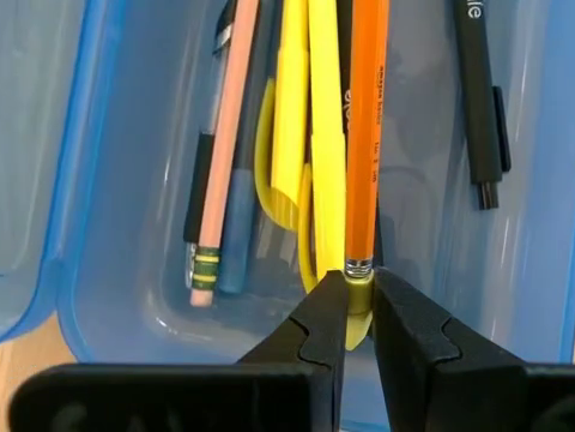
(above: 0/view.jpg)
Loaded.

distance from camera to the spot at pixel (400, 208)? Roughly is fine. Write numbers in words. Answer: five inches
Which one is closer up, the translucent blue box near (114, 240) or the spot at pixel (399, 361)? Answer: the spot at pixel (399, 361)
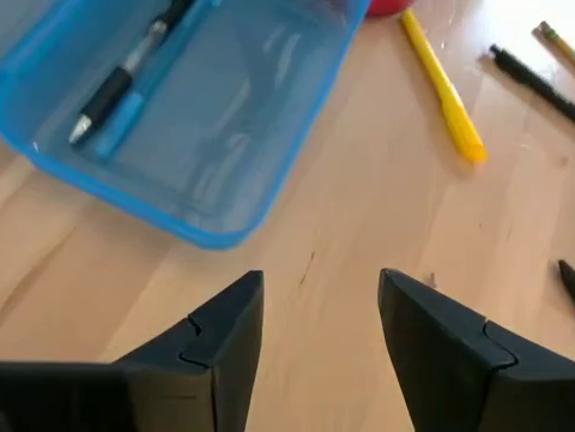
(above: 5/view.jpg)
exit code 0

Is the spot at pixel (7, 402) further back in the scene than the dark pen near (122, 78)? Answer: no
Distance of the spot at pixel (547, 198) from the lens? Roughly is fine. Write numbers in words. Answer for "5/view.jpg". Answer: twelve inches
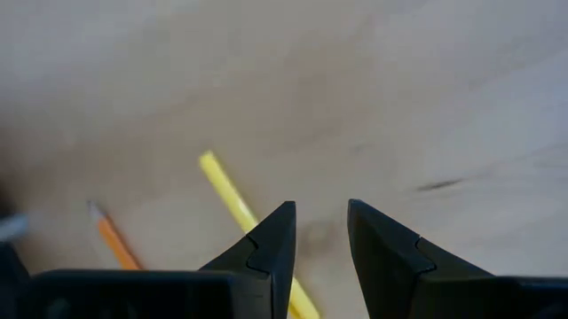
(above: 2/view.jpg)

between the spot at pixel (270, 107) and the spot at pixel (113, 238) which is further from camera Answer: the spot at pixel (113, 238)
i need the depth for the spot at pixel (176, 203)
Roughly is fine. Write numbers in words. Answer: seven inches
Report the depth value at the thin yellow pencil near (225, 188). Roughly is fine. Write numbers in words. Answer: seven inches
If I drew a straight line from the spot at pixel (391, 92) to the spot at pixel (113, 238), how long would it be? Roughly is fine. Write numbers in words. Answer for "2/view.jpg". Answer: eight inches
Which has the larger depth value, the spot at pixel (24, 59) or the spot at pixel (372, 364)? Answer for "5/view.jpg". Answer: the spot at pixel (372, 364)
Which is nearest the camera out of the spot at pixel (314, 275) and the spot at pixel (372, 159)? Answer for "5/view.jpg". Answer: the spot at pixel (314, 275)
